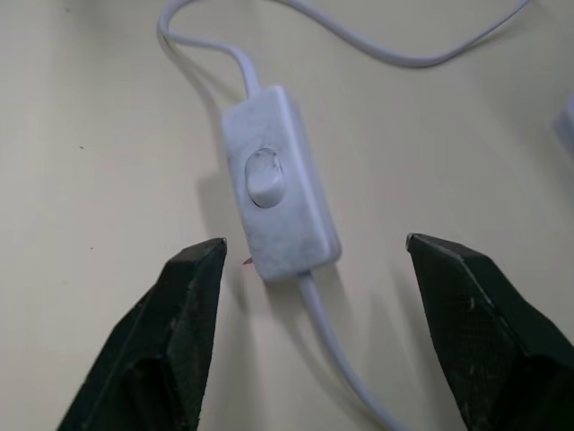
* **dist pixel (x=251, y=297) to pixel (x=298, y=143) (inches):** 2.2
* **measured distance pixel (x=348, y=305) to pixel (x=426, y=299) (inches):** 1.5
* **depth reading for pixel (x=251, y=297) (inches):** 5.0
